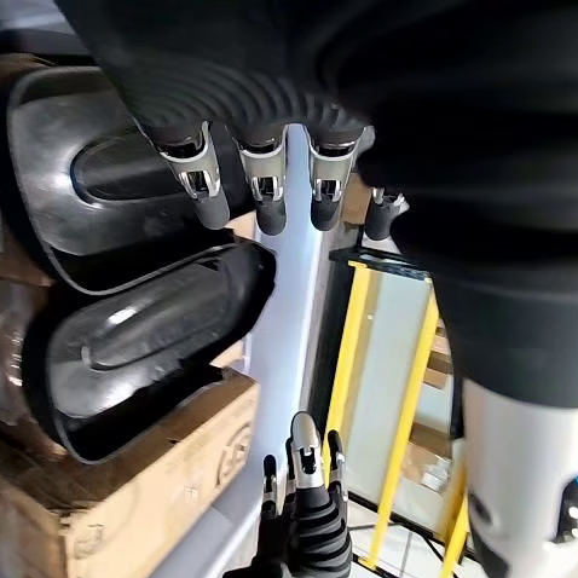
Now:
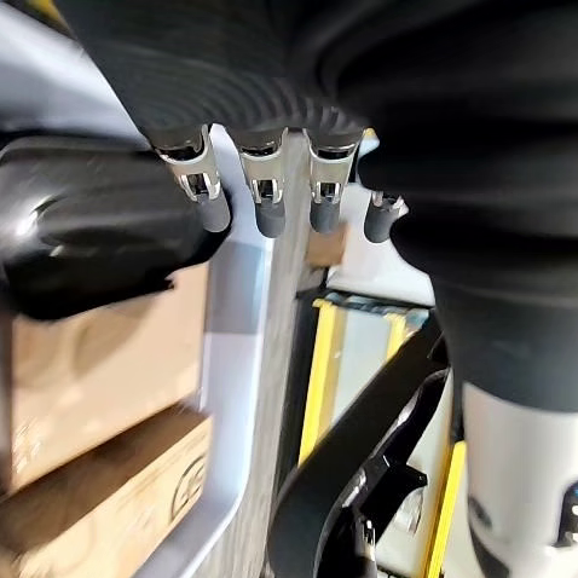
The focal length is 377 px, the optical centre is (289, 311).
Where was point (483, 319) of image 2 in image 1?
on the gripper
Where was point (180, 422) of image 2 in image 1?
[229, 386]
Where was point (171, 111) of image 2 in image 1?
on the gripper
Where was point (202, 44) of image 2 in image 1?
on the gripper
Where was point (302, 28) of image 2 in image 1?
on the gripper
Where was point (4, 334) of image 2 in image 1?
[32, 292]
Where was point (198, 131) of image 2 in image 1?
on the gripper
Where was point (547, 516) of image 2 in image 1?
on the gripper
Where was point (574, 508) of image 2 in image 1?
on the gripper
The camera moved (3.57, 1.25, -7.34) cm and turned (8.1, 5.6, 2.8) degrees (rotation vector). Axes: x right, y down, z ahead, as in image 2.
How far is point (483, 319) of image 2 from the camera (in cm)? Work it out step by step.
Match in image 1: it moves with the camera, so can't triangulate
Estimated depth: about 6.2 cm
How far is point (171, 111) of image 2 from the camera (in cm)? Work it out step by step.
Match in image 1: it moves with the camera, so can't triangulate
Estimated depth: about 8.9 cm
